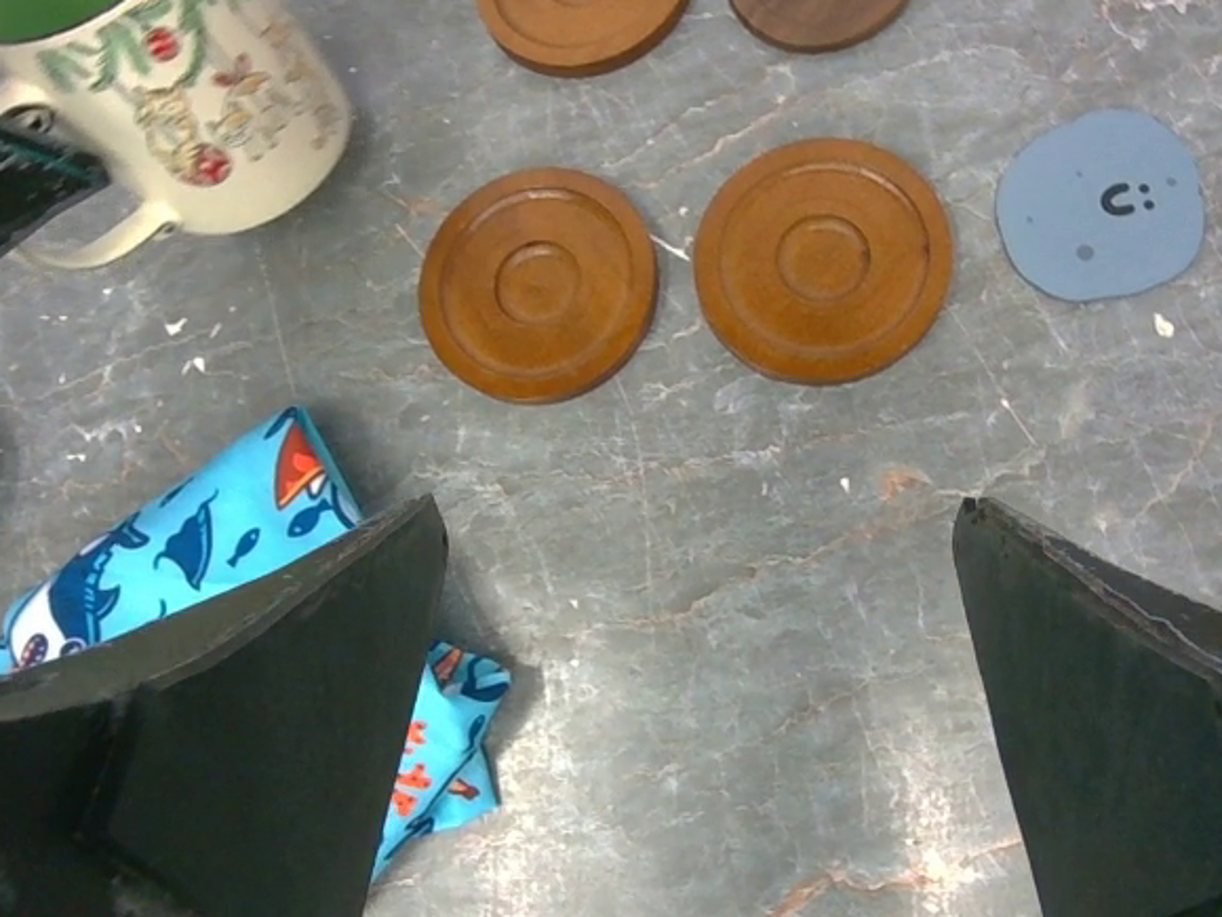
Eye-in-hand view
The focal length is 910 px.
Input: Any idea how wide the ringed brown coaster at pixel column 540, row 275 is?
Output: About 10.9cm
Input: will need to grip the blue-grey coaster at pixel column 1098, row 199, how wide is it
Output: About 8.3cm
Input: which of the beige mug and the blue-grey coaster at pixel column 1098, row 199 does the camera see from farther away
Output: The blue-grey coaster
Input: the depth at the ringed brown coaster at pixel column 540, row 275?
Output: About 41.0cm
